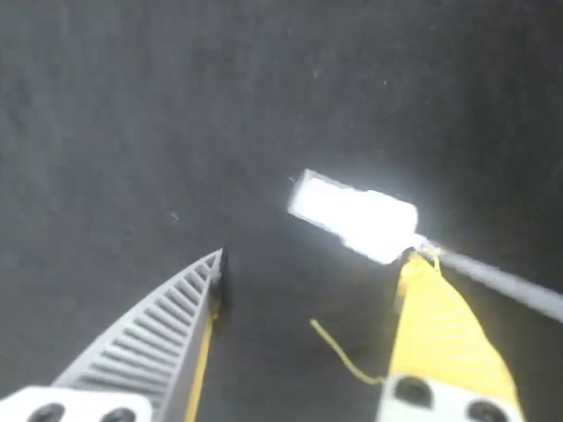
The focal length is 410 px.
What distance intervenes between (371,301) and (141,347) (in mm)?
103

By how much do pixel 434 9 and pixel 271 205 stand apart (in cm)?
7.9

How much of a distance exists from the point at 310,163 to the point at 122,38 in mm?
71

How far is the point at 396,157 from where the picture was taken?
143 mm

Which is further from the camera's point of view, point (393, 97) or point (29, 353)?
point (29, 353)

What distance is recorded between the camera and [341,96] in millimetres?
134

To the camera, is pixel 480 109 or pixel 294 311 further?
pixel 294 311

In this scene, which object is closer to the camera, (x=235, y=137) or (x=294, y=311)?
(x=235, y=137)

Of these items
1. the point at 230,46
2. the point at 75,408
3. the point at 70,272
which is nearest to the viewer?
the point at 75,408

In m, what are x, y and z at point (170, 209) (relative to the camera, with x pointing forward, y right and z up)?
(0.148, -0.040, 0.000)

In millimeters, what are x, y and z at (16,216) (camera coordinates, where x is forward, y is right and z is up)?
(149, -96, -2)

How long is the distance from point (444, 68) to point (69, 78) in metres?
0.118

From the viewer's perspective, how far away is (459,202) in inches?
5.96

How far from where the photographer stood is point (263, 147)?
0.458 ft

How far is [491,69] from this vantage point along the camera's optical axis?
133 millimetres

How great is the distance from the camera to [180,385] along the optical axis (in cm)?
8.7

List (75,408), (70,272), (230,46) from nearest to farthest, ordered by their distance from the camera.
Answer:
(75,408) < (230,46) < (70,272)

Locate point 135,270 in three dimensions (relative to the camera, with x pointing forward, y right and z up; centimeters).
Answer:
(15.9, -5.6, -2.3)

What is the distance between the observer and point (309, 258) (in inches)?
6.27

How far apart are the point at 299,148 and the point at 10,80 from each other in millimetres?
94

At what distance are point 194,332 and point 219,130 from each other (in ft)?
0.221

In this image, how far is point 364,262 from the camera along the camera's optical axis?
6.34 inches

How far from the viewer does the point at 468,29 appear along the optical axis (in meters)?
0.128
